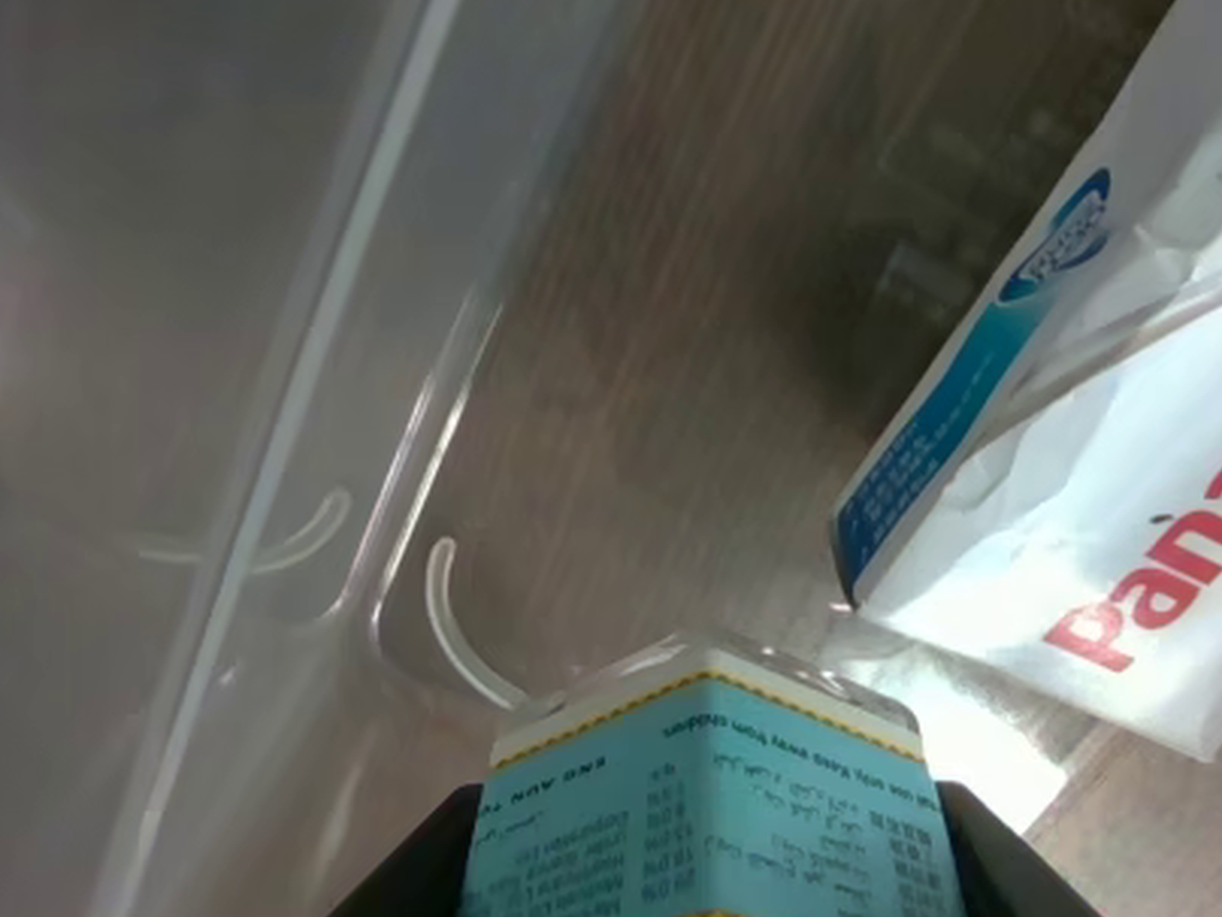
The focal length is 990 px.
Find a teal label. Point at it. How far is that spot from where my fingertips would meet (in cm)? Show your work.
Where the fingertips would meet: pixel (713, 835), depth: about 9.5 cm
Teal label: pixel (709, 815), depth: about 7.0 cm
Ahead = object depth - fingertip depth = 7.0 - 9.5 = -2.5 cm
Right of the fingertips: about 0.0 cm
Down from the fingertips: about -1.0 cm
Distance = sqrt(ahead^2 + right^2 + down^2) = sqrt((-2.5)^2 + 0.0^2 + (-1.0)^2) = 2.7 cm
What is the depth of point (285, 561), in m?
0.14
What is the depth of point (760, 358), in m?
0.13
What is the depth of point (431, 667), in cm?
15.0
